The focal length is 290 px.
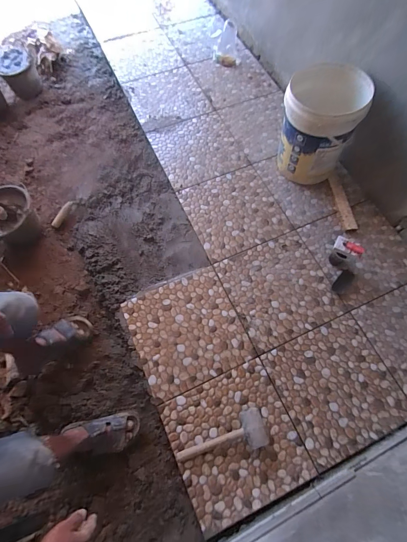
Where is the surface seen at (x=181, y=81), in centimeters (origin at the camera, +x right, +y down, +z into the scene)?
(-12.1, -106.2, 162.9)

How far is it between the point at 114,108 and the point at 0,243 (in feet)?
2.95

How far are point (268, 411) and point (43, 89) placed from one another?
1.93 meters

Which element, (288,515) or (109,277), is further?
(109,277)

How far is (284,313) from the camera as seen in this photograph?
1.13 meters

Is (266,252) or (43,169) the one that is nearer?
(266,252)

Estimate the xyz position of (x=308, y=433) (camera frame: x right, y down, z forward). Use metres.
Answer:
(0.349, 0.540, 0.967)

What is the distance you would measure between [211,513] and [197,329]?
1.854 ft

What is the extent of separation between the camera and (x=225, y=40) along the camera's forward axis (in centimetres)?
160.2

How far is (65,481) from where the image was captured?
3.126 ft

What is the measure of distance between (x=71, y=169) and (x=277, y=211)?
1.00 meters

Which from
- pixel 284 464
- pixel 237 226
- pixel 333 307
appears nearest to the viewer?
pixel 284 464

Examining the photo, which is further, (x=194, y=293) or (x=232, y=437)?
(x=194, y=293)

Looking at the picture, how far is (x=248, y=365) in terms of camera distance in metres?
1.04

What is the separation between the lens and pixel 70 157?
1445 mm

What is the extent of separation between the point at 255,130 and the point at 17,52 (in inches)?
50.50

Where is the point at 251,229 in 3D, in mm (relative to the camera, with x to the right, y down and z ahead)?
(206, -180, 1256)

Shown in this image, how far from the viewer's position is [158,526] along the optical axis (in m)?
0.90

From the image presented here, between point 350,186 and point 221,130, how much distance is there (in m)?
0.69

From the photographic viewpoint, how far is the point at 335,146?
3.805ft

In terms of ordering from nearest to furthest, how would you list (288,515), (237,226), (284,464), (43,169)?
(288,515), (284,464), (237,226), (43,169)

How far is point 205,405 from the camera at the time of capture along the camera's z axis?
3.298 ft

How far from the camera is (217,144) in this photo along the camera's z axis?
1.46 meters
